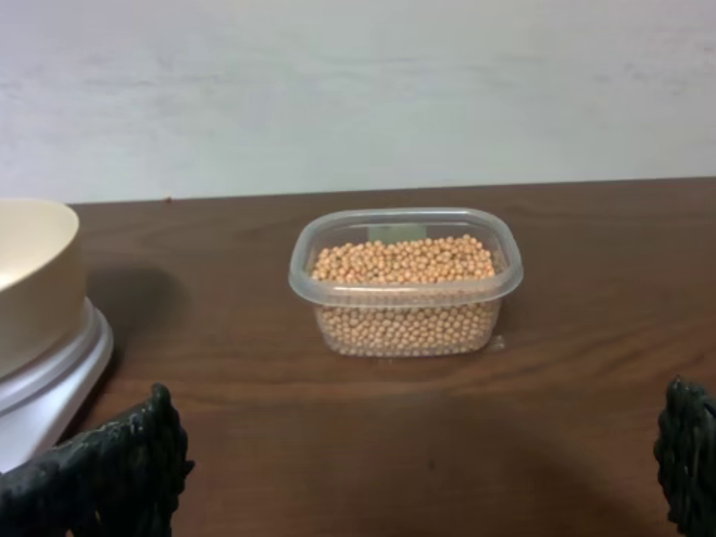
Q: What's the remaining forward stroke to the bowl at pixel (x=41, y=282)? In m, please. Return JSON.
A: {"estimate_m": 0.168}
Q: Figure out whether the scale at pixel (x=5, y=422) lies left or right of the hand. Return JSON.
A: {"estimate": "left"}
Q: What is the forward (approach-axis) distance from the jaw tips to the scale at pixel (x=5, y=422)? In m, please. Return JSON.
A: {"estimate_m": 0.140}
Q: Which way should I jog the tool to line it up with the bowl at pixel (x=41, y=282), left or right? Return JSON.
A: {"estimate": "left"}
